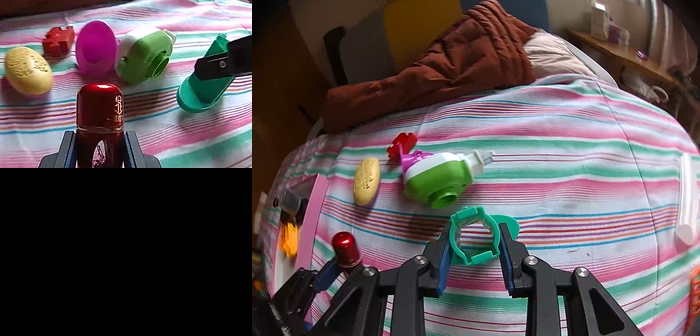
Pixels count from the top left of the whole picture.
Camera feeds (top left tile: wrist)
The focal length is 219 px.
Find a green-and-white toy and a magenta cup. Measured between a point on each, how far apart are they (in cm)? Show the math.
Green-and-white toy: at (143, 55), depth: about 18.4 cm
Magenta cup: at (94, 52), depth: about 21.4 cm
Offset in the image plane: about 4.3 cm
Depth offset = 21.4 - 18.4 = 3.0 cm
Straight-line distance = sqrt(offset in the image plane^2 + depth offset^2) = sqrt(4.3^2 + 3.0^2) = 5.2 cm
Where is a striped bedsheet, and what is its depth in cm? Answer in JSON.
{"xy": [228, 150], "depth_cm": 15.2}
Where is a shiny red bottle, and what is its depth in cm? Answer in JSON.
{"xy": [100, 104], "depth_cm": 10.4}
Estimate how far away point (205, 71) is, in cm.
15.6
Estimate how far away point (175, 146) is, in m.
0.157
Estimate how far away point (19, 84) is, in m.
0.177
